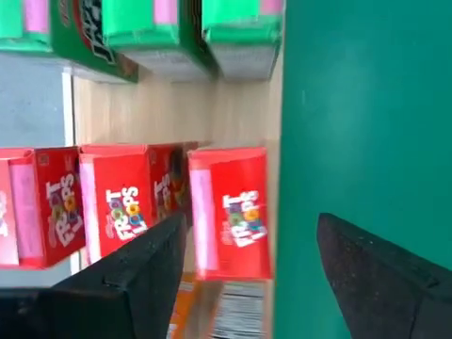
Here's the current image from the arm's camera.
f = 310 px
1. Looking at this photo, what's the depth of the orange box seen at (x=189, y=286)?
approximately 27.0 centimeters
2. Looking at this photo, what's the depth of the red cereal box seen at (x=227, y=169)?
approximately 15.5 centimeters
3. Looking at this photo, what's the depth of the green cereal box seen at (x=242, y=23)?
approximately 14.4 centimeters
